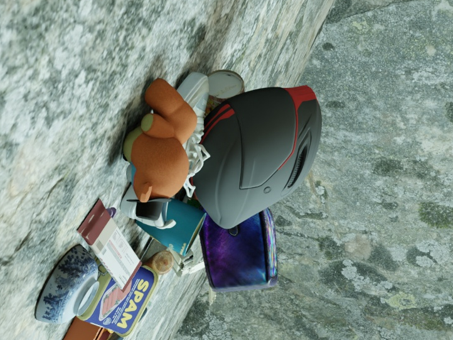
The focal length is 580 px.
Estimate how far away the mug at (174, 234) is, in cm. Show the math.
Opposite edges: (136, 221), (188, 251)
Physical span across the view ≈ 10.5 cm
Apparent span = √((188 − 136)² + (251 − 221)²) = 60 px
Depth = focal length × physical span / apparent span = 580 × 10.5 / 60 = 101.5 cm
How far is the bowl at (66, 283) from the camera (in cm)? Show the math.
Opposite edges: (85, 248), (41, 321)
Physical span across the view ≈ 11.4 cm
Apparent span = √((85 − 41)² + (321 − 248)²) = 85 px
Depth = focal length × physical span / apparent span = 580 × 11.4 / 85 = 77.8 cm
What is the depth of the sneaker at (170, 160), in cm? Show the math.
Opposite edges: (200, 73), (134, 219)
Physical span across the view ≈ 24.3 cm
Apparent span = √((200 − 134)² + (219 − 73)²) = 160 px
Depth = focal length × physical span / apparent span = 580 × 24.3 / 160 = 88.1 cm
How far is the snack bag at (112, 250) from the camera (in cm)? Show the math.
Opposite edges: (87, 213), (133, 276)
Physical span across the view ≈ 10.7 cm
Apparent span = √((133 − 87)² + (276 − 213)²) = 78 px
Depth = focal length × physical span / apparent span = 580 × 10.7 / 78 = 79.6 cm
